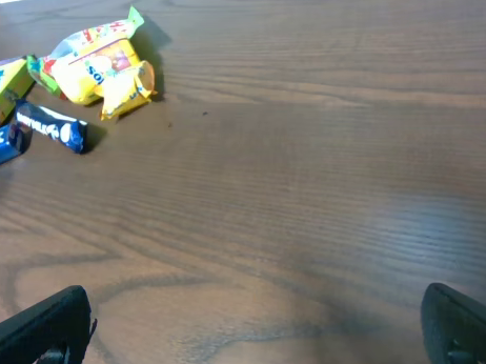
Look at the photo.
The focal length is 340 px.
width of the small yellow packet at (128, 87) (millimeters) = 40
camera depth of the small yellow packet at (128, 87) (millimeters) = 363
est. length of the small yellow packet at (128, 87) (millimeters) = 59
